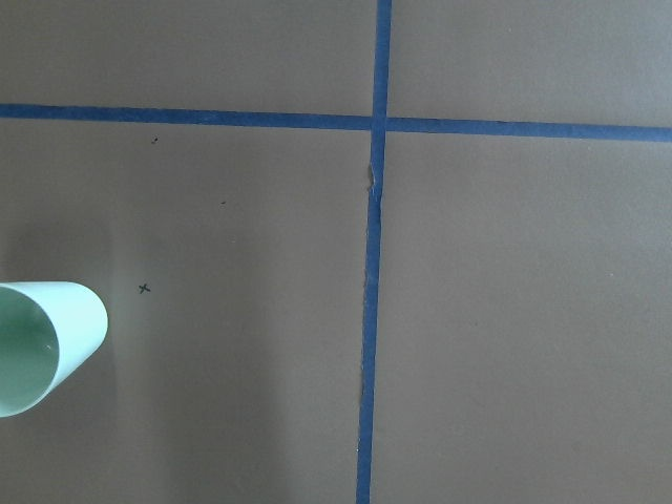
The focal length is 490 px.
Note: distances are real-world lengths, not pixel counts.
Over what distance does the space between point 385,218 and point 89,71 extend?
0.23m

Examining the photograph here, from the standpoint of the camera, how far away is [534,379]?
1.185 ft

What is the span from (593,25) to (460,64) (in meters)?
0.10

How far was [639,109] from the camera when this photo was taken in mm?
349

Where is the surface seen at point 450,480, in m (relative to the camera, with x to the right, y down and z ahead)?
(0.086, 0.173, 0.365)

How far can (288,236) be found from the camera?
350 mm

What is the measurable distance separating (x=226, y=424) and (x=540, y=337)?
24.1cm

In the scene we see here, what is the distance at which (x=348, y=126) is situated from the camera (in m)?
0.35

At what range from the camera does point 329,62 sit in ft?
1.12

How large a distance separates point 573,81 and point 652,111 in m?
0.06

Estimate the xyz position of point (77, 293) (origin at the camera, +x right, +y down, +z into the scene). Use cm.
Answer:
(-17.5, 2.9, 32.6)

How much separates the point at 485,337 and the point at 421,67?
0.20 meters

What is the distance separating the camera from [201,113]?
34.3 cm

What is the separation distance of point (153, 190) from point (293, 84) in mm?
125

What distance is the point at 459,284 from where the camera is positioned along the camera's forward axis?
355mm

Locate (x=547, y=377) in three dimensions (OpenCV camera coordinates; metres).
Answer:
(0.156, 0.095, 0.361)

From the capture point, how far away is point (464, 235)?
35.3 centimetres

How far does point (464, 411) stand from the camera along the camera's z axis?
362mm
